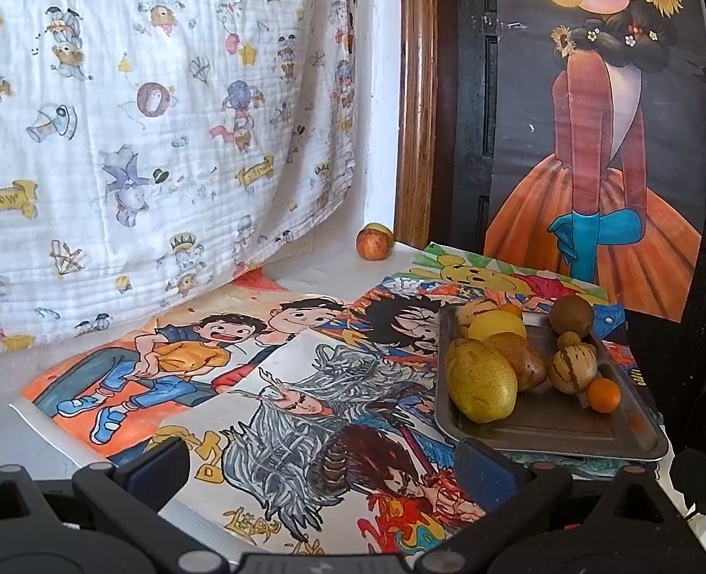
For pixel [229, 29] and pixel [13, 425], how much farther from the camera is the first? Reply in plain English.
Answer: 15.7cm farther.
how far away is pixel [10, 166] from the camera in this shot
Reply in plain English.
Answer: It's 21.9cm away.
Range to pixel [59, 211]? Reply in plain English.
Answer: The depth is 26.5cm.
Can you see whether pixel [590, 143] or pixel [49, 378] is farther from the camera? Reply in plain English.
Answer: Pixel [590, 143], I'd say.
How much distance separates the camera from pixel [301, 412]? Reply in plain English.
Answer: About 29.9cm.
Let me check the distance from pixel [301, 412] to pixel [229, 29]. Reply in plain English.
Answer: About 40.8cm apart.
